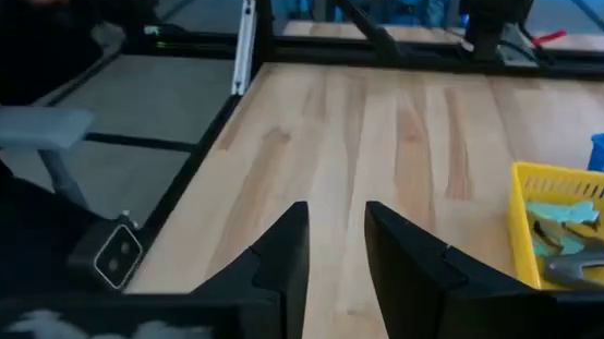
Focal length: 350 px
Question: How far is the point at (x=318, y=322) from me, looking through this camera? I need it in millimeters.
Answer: It's about 291 mm away.

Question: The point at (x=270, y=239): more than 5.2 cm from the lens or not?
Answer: yep

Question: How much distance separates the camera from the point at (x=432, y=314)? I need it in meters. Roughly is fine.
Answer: It's about 0.07 m away.

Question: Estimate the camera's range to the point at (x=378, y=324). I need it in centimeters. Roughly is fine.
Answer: Roughly 29 cm from the viewpoint.

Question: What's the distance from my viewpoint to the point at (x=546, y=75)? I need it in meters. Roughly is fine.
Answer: Roughly 0.54 m from the viewpoint.

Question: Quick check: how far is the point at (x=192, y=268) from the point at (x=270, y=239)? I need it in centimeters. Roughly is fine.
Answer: 28 cm

